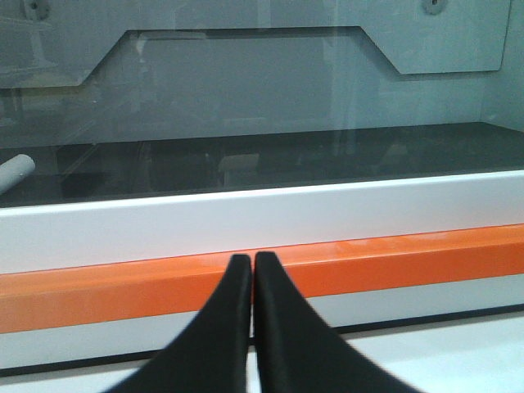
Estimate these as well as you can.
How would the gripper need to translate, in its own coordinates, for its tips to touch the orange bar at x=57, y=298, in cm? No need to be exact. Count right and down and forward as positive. (-10, 6, 7)
